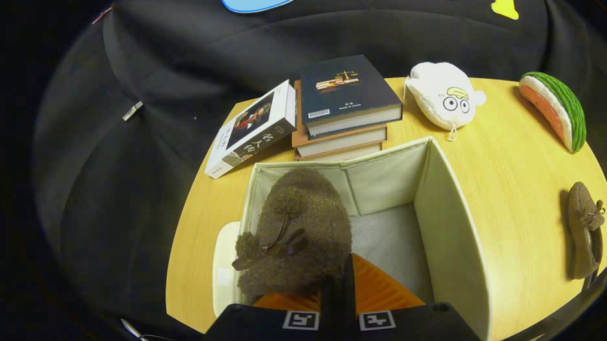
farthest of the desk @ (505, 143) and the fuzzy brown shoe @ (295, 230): the desk
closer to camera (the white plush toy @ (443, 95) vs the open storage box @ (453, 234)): the open storage box
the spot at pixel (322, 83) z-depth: 16 in
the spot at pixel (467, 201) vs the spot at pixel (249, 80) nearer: the spot at pixel (467, 201)
